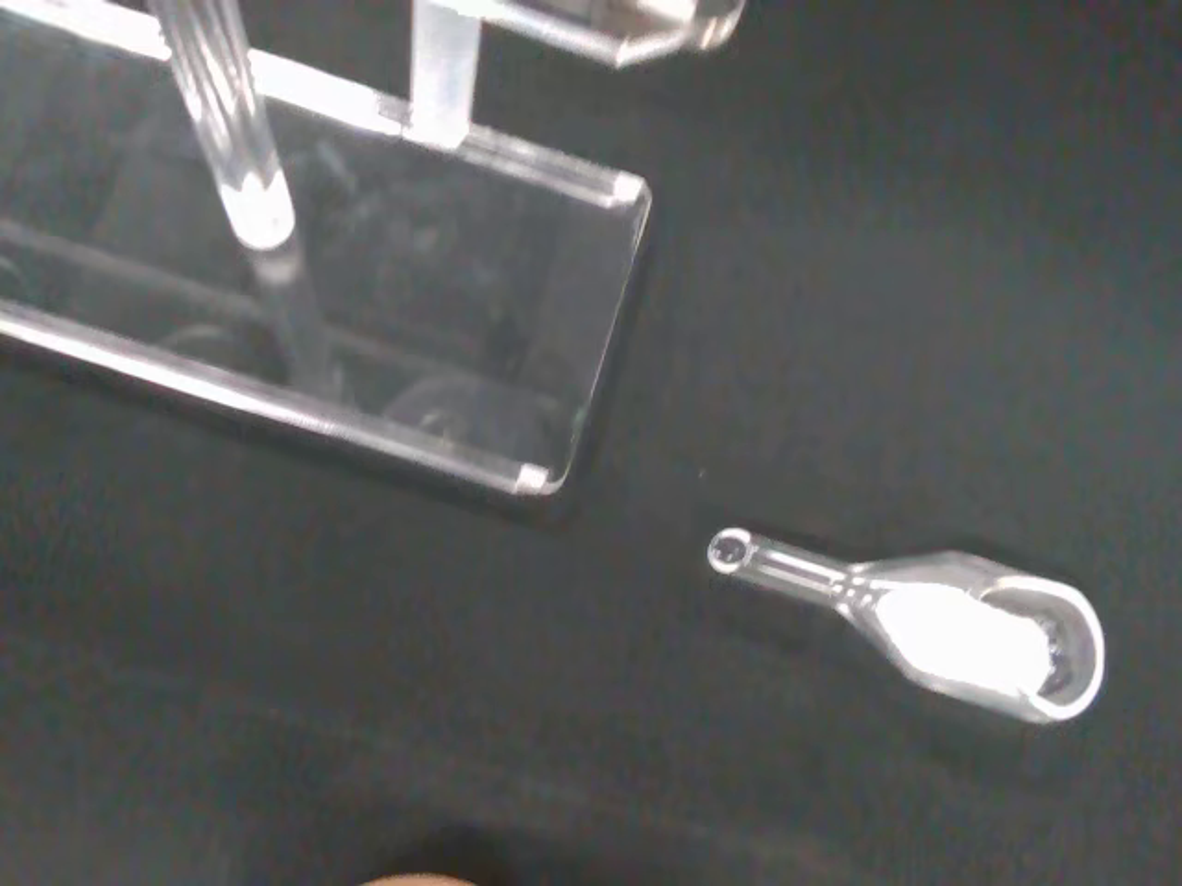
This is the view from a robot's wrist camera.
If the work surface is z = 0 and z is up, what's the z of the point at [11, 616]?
0.0 cm
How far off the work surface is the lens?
29.7 cm
